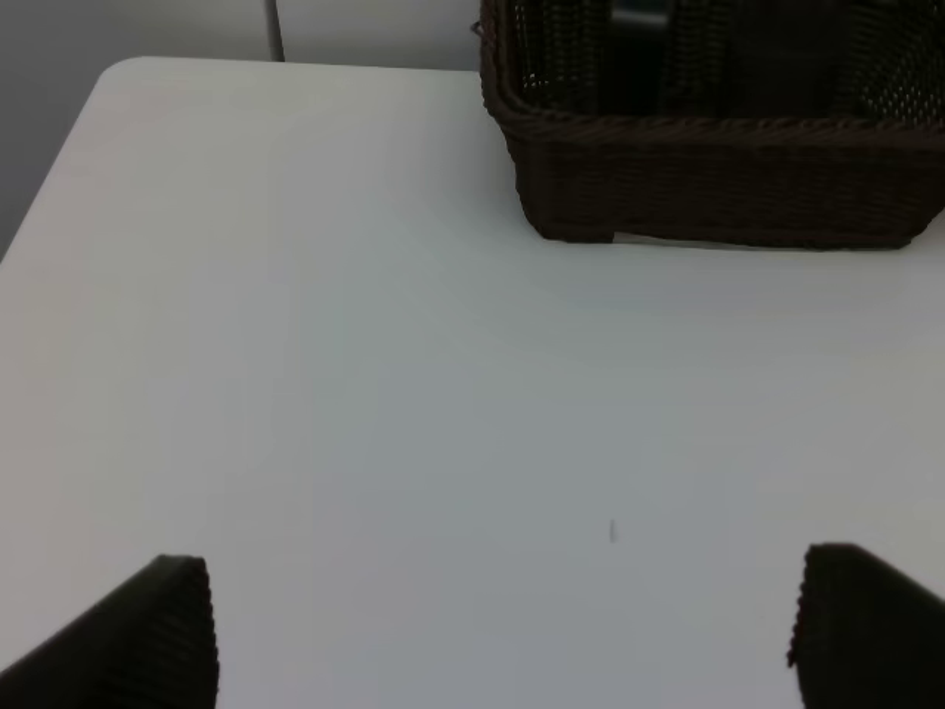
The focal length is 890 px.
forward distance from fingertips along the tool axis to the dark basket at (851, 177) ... 379 mm
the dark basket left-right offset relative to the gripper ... right: 197 mm
